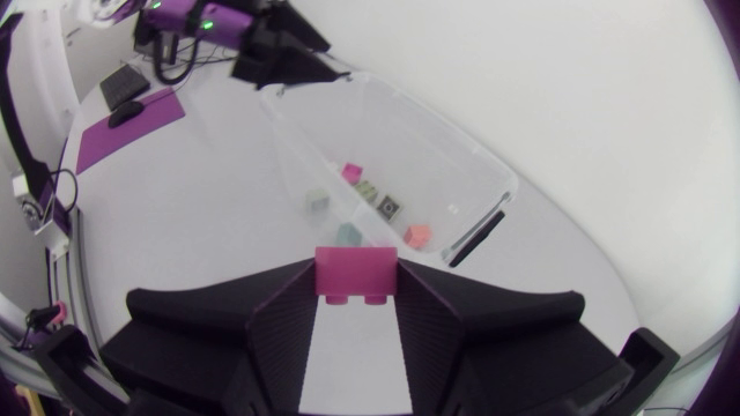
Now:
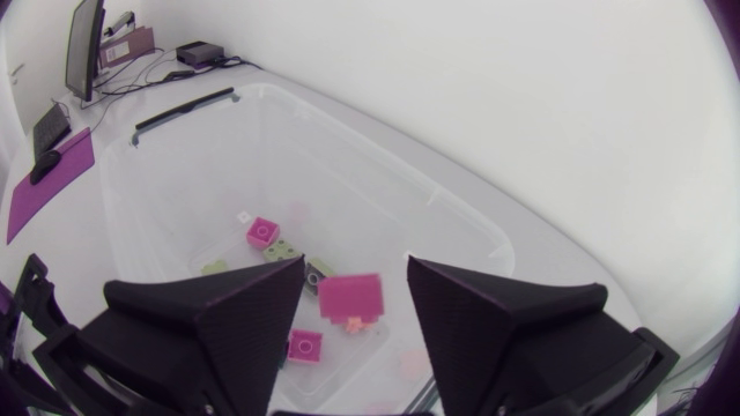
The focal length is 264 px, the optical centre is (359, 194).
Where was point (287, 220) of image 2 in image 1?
[369, 166]
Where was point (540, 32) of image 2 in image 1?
[563, 56]
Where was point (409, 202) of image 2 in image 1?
[460, 154]
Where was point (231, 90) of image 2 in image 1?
[349, 73]
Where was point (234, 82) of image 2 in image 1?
hidden
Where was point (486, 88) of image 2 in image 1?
[519, 96]
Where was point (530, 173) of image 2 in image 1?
[548, 168]
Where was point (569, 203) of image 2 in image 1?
[579, 196]
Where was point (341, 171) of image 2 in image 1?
[420, 134]
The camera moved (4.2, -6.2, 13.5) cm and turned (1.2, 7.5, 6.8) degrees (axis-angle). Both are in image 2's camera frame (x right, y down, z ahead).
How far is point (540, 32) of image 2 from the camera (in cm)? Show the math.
Match in image 1: (563, 56)
Lens distortion: too large to triangulate
Depth by eye ≈ 29.4 cm
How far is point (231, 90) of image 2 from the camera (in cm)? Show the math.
Match in image 1: (349, 73)
Lens distortion: too large to triangulate
Depth by eye ≈ 22.1 cm
